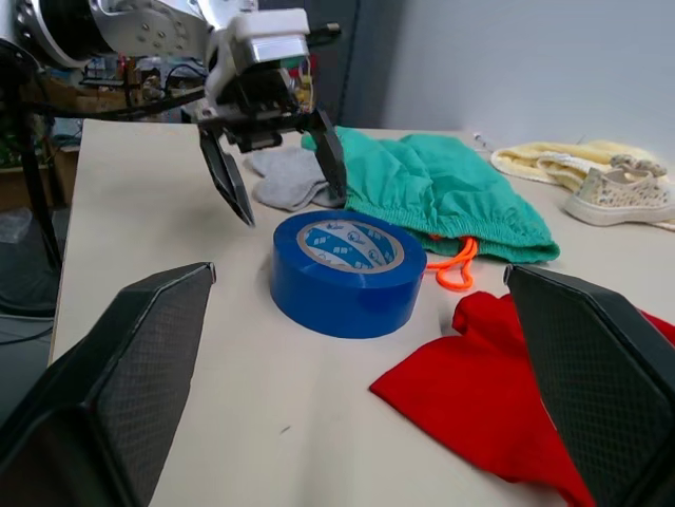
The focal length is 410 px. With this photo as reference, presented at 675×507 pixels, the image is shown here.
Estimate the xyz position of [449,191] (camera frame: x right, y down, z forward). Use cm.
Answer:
(13.2, -6.7, 49.4)

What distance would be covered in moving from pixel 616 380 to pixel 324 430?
173 millimetres

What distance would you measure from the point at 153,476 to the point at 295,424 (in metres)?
0.155

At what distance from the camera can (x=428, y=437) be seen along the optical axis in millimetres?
215

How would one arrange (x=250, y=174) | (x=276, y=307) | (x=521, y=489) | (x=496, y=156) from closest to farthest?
(x=521, y=489)
(x=276, y=307)
(x=250, y=174)
(x=496, y=156)

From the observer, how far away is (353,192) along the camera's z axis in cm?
44.6

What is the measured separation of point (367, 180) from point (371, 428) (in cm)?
29.2

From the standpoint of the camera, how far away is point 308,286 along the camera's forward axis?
271 millimetres

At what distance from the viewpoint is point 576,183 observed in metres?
0.655

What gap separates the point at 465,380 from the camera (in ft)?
0.814

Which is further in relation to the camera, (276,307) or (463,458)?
(276,307)

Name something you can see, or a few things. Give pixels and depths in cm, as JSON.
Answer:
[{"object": "grey sock", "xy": [286, 181], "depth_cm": 49.4}]

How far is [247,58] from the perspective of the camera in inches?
9.27

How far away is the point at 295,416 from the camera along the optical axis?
21.6 cm

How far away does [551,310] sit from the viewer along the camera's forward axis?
0.082m

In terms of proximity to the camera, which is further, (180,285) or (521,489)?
(521,489)

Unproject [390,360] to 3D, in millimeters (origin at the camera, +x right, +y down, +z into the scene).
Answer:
(33, 71, 263)

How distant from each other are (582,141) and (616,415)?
805 millimetres
